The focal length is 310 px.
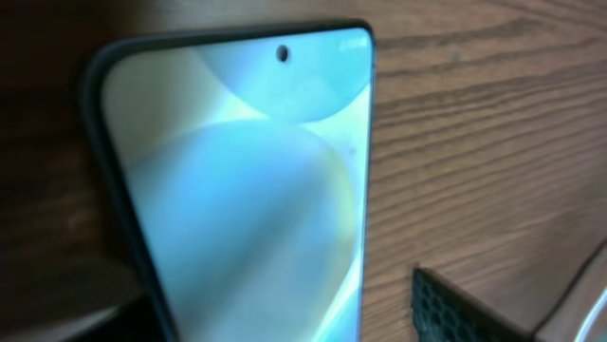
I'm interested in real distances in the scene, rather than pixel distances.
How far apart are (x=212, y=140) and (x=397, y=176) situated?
8.4 cm

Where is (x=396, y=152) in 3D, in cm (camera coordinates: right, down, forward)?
(3.7, -0.8, 12.2)

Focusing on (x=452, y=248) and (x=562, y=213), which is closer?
(x=452, y=248)

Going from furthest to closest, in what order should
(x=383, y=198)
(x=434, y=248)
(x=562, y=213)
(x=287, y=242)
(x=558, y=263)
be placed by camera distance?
(x=558, y=263), (x=562, y=213), (x=434, y=248), (x=383, y=198), (x=287, y=242)

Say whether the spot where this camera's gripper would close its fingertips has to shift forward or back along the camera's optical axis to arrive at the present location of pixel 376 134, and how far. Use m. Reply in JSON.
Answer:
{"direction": "forward", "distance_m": 0.018}

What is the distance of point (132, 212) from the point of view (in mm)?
66

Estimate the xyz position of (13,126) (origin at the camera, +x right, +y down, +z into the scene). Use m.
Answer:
(-0.059, -0.009, 0.062)

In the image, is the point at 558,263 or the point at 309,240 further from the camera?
the point at 558,263

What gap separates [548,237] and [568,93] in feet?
0.446

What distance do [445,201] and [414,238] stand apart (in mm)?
24

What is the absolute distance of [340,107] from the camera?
0.084 meters

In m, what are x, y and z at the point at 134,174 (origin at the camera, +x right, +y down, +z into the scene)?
(-0.035, 0.001, 0.063)

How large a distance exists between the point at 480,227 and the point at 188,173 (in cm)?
17.7

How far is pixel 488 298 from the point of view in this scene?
0.237 m

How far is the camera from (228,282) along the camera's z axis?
0.083 m

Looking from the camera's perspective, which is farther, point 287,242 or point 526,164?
point 526,164

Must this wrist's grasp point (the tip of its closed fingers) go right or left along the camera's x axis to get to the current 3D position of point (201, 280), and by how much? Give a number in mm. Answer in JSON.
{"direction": "left", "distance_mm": 25}

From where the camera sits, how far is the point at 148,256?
0.230 feet

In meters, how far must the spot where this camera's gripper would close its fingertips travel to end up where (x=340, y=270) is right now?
0.020

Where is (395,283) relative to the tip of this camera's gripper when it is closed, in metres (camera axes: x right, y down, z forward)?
(0.048, 0.024, 0.064)

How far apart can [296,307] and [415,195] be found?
7.3 cm

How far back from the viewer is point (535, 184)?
0.654 feet

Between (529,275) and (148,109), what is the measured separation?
1.063 ft

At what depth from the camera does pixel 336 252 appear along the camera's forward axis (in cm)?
10.4

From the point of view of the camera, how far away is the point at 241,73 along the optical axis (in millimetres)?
66

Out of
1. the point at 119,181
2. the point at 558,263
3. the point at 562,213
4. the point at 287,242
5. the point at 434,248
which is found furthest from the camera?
the point at 558,263

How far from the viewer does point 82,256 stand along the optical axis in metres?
0.078
